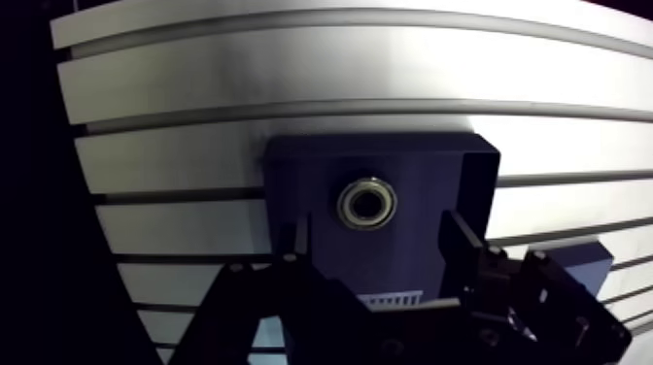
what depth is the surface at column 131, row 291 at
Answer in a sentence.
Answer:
The depth at the surface at column 131, row 291 is 0.260 m.
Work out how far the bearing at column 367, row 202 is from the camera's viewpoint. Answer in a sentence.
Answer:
Measured from the camera, the bearing at column 367, row 202 is 0.214 m away.
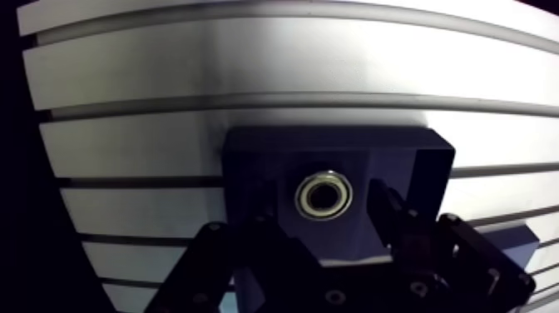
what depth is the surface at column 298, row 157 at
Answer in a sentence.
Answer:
The depth at the surface at column 298, row 157 is 0.179 m.
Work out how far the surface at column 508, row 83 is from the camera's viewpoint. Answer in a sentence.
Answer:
Measured from the camera, the surface at column 508, row 83 is 0.165 m away.
